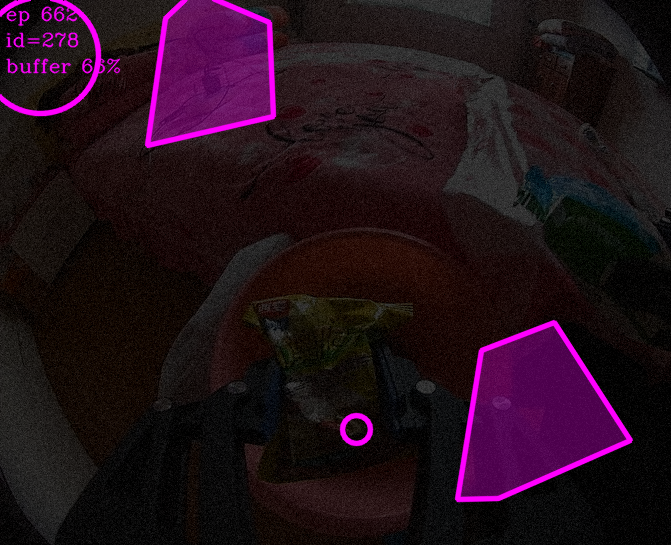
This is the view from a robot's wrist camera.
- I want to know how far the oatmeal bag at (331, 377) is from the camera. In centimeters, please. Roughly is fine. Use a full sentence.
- The oatmeal bag at (331, 377) has a depth from the camera of 9 centimeters.
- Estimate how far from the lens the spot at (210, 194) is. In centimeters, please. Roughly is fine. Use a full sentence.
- The camera sees the spot at (210, 194) at a depth of 36 centimeters.
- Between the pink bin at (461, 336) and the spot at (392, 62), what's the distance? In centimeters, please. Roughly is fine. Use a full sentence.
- The straight-line distance between the pink bin at (461, 336) and the spot at (392, 62) is 104 centimeters.
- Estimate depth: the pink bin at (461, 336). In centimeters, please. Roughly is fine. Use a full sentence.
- Looking through the camera, the pink bin at (461, 336) is about 20 centimeters away.
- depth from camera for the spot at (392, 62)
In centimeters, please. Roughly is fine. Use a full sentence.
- The distance between the lens and the spot at (392, 62) is 73 centimeters.
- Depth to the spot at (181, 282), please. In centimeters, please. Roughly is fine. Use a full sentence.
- The distance between the lens and the spot at (181, 282) is 75 centimeters.
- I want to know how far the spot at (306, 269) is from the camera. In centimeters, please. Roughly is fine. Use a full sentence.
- Measured from the camera, the spot at (306, 269) is 22 centimeters away.
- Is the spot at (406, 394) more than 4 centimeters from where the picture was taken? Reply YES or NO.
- YES.
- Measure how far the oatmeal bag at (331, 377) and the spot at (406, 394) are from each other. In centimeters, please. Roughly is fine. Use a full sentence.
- Between the oatmeal bag at (331, 377) and the spot at (406, 394), the distance is 3 centimeters.
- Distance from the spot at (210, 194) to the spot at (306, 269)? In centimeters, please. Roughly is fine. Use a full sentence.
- The actual distance between the spot at (306, 269) and the spot at (210, 194) is close to 25 centimeters.
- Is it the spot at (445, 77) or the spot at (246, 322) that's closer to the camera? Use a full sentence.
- Looking at the spot at (445, 77) and the spot at (246, 322), what sits nearer the lens is the spot at (246, 322).
